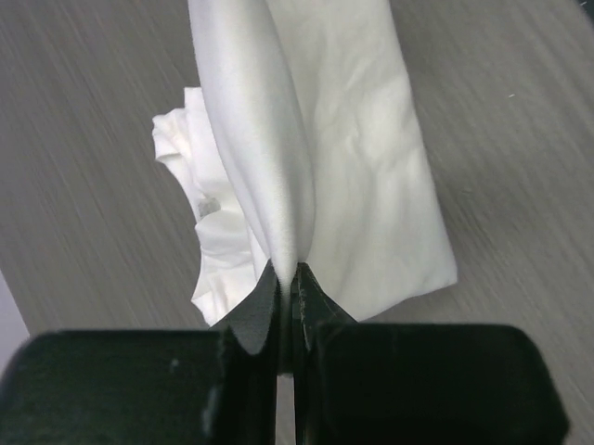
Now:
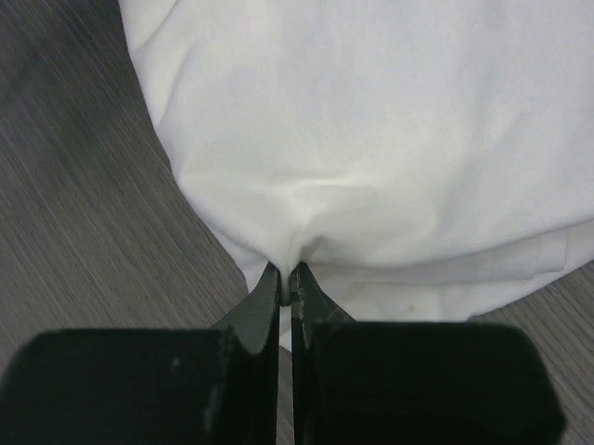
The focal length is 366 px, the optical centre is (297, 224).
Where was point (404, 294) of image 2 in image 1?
hidden
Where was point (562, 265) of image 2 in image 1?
hidden
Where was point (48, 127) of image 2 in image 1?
[87, 176]
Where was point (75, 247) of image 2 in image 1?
[96, 247]
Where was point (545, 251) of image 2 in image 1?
hidden
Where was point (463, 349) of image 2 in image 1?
on the gripper
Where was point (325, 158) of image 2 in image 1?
[208, 239]
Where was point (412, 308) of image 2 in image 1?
hidden
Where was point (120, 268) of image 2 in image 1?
[120, 263]
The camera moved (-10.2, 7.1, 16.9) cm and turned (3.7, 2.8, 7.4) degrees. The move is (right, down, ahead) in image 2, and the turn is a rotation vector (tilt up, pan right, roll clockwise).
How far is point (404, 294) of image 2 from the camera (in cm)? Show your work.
In image 1: hidden, so can't triangulate
Depth by eye: about 16.9 cm
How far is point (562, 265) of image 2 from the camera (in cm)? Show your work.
In image 1: hidden, so can't triangulate
Depth by eye: about 14.4 cm
